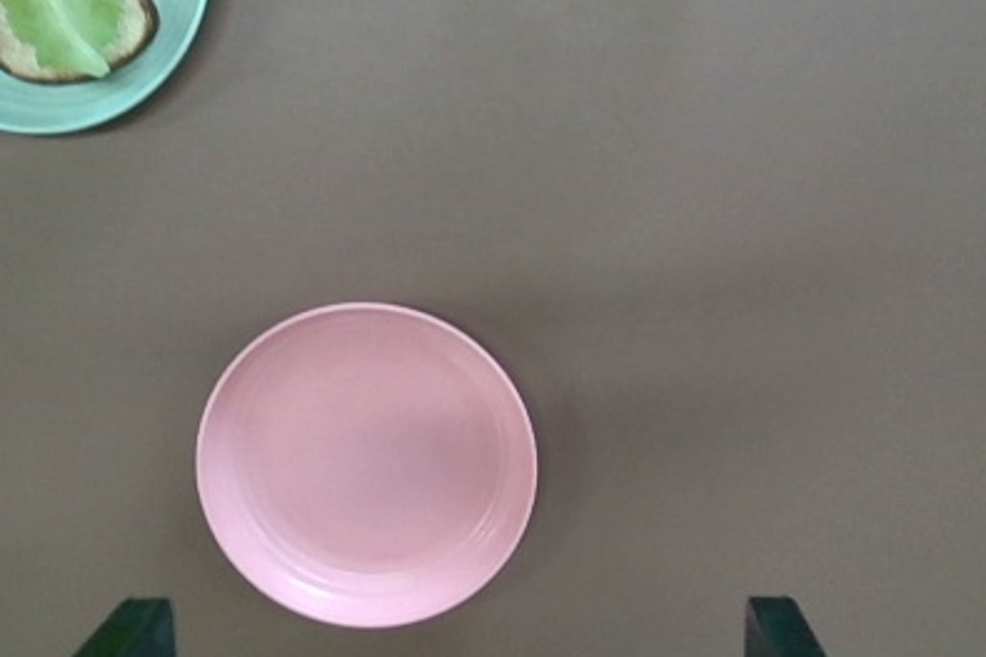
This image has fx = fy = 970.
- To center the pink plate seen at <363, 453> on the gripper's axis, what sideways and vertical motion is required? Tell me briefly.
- Move the gripper 8.9 centimetres left and 9.6 centimetres down.
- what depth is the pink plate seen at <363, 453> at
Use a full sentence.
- The camera sees the pink plate seen at <363, 453> at a depth of 58.9 centimetres.
